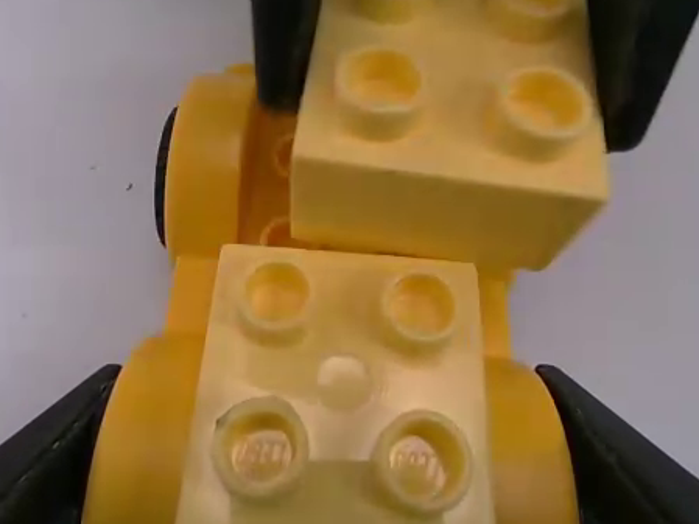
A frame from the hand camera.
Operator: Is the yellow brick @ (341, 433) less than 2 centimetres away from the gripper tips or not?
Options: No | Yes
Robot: No
